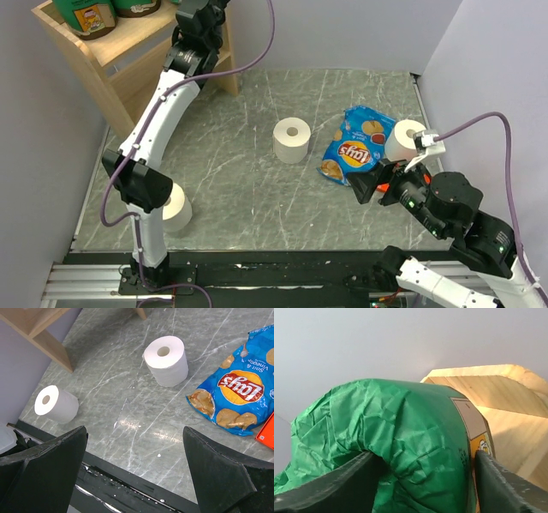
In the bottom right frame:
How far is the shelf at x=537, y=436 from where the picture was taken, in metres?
Its depth is about 0.210 m.
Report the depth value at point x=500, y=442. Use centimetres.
Point x=500, y=442 sits about 23.8 cm away.
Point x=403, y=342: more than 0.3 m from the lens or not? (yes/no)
Yes.
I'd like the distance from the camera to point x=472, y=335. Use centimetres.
Maybe 33.8 cm.
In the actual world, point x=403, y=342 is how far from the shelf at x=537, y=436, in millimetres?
Somewhere around 232 mm.
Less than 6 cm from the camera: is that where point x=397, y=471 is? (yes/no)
No.
